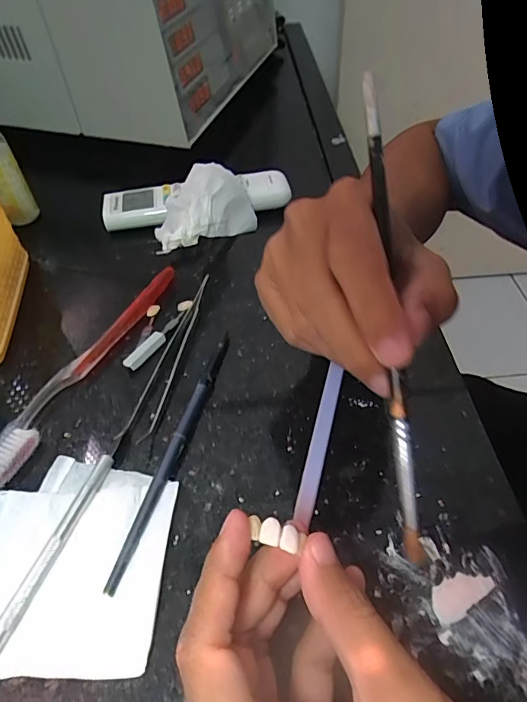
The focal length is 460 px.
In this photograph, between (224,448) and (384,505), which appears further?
(224,448)

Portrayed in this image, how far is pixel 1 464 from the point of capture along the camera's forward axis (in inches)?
9.86

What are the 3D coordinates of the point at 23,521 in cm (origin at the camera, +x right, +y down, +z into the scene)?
(-12.0, 8.6, 23.0)

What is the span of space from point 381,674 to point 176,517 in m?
0.129

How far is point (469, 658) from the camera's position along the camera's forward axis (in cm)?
19.5

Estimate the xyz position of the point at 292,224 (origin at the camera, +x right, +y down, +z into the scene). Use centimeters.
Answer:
(1.3, -5.7, 20.4)

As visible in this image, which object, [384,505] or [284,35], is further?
[284,35]

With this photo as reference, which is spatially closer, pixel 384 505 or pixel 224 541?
pixel 224 541

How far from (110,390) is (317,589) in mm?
187

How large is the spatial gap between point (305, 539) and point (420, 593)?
0.260ft

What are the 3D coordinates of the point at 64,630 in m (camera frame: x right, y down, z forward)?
(-0.089, 0.124, 0.204)

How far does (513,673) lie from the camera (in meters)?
0.191

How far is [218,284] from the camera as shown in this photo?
0.351 m

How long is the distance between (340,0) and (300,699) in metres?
1.149

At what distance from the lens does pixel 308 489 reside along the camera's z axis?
0.807 ft

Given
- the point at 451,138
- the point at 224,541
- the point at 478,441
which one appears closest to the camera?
the point at 224,541

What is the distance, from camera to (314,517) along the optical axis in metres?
0.237

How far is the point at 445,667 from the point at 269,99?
2.318 feet

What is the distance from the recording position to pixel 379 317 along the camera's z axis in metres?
0.162

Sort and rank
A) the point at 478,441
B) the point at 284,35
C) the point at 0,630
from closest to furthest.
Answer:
the point at 0,630 → the point at 478,441 → the point at 284,35

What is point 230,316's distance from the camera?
1.081 ft

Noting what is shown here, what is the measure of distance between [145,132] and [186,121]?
55 millimetres

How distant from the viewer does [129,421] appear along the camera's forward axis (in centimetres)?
27.2
